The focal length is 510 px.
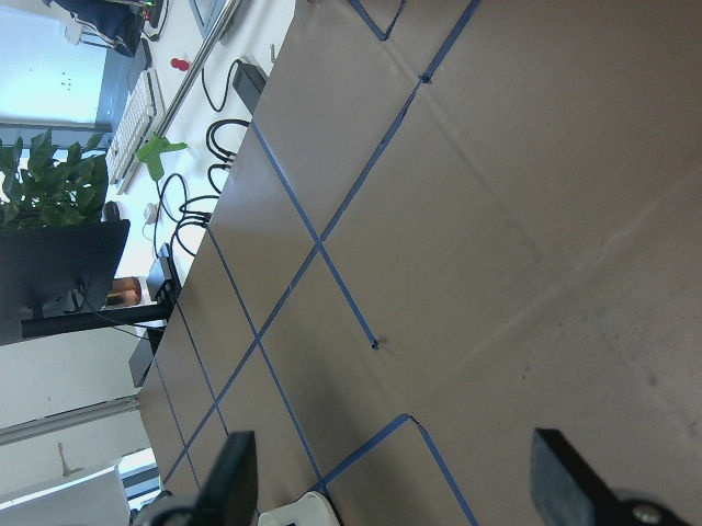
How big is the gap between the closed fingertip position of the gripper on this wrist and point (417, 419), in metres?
0.420

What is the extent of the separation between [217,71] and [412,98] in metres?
0.598

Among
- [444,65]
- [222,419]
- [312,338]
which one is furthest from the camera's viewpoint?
[222,419]

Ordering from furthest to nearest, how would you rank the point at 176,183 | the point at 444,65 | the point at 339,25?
the point at 176,183 > the point at 339,25 > the point at 444,65

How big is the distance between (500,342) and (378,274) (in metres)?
0.167

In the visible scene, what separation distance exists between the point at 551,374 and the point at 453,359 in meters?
0.104

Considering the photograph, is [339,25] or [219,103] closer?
[339,25]

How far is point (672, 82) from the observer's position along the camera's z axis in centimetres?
34.0

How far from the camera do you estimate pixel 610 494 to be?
0.112 metres

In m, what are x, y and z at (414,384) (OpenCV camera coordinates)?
(0.066, 0.133, 0.559)

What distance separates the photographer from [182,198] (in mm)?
1175

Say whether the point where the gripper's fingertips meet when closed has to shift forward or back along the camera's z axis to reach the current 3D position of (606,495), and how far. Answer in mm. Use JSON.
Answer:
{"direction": "back", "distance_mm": 49}

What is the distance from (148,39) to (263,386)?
3.031 feet

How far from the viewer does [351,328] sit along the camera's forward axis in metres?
0.632

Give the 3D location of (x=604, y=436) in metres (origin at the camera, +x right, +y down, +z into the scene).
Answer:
(0.198, 0.137, 0.401)

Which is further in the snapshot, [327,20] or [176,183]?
[176,183]

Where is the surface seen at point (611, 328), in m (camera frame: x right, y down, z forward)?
(0.197, 0.050, 0.388)

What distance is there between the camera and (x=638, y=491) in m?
0.386

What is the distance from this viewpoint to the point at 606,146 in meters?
0.378

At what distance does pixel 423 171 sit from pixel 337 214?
0.150m

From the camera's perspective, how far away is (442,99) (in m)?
0.487

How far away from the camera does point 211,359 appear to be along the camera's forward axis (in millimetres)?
971

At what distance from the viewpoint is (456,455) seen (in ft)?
1.714

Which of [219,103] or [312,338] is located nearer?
[312,338]

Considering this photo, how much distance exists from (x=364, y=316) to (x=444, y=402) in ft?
0.465

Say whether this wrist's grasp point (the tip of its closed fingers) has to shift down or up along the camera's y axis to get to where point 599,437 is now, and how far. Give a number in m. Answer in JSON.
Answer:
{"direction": "down", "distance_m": 0.082}

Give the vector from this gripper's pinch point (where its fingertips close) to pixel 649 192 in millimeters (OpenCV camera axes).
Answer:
(197, -107, 198)
